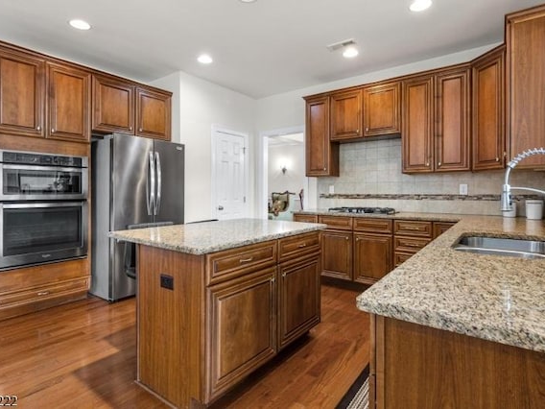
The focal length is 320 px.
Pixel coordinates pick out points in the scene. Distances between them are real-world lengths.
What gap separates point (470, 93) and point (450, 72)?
31 cm

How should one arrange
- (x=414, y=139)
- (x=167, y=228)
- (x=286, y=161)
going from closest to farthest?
(x=167, y=228) < (x=414, y=139) < (x=286, y=161)

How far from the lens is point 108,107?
3.56 metres

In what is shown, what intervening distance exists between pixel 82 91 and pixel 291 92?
113 inches

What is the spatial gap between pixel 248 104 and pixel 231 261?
4.01m

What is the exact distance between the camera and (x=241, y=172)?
5.16 metres

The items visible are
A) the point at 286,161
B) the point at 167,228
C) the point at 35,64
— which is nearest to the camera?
the point at 167,228

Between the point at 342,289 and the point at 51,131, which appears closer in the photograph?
the point at 51,131

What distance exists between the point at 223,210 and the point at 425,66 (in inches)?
127

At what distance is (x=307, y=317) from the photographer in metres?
2.45

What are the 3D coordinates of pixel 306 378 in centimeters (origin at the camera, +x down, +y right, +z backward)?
(109, 21, -202)

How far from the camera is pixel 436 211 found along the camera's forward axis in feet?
12.4

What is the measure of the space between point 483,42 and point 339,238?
101 inches

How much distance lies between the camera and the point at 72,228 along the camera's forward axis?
3.31m

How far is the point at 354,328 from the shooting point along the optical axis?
273 cm

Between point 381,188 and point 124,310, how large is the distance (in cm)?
329

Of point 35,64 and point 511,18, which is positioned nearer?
point 511,18

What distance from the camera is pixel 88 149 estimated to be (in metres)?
3.44

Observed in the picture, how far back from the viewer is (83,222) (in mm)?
3373

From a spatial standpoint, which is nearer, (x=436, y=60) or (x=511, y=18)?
(x=511, y=18)

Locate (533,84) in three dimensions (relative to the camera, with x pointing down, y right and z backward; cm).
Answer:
(-86, 189, -233)

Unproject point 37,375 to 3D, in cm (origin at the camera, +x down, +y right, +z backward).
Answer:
(108, -147, -203)

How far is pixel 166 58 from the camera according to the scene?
12.3 ft
